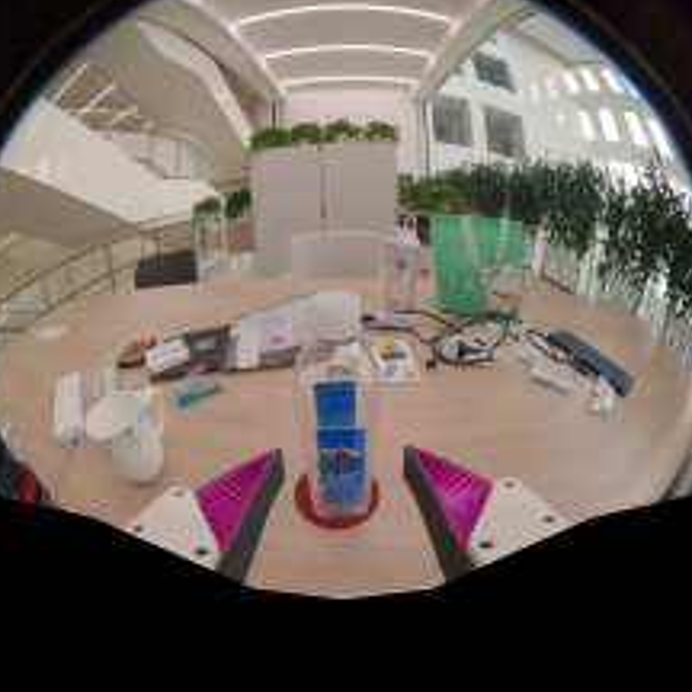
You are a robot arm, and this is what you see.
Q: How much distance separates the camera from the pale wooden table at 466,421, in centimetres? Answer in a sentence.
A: The camera is separated from the pale wooden table at 466,421 by 36.4 centimetres.
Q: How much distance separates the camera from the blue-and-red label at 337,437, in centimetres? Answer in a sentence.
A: The camera is separated from the blue-and-red label at 337,437 by 16.4 centimetres.
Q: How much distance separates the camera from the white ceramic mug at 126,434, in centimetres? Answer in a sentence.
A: The camera is separated from the white ceramic mug at 126,434 by 21.0 centimetres.
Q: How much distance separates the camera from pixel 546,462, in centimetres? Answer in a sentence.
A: The camera is separated from pixel 546,462 by 27.1 centimetres.
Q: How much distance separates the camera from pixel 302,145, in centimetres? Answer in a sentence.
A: The camera is separated from pixel 302,145 by 235.0 centimetres.
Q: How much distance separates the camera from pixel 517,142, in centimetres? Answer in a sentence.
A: The camera is separated from pixel 517,142 by 362.8 centimetres.
